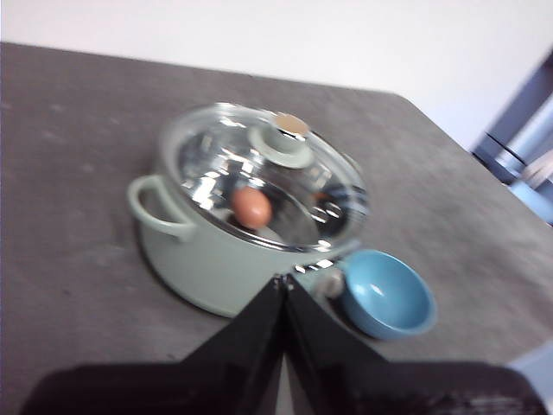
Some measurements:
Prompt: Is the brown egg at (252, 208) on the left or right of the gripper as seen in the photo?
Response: left

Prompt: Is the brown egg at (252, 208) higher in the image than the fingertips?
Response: yes

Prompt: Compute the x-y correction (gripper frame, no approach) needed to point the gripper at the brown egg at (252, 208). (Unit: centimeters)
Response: left: 3.5 cm and down: 8.7 cm

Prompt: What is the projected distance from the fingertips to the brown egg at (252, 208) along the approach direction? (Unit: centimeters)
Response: around 30.8 cm

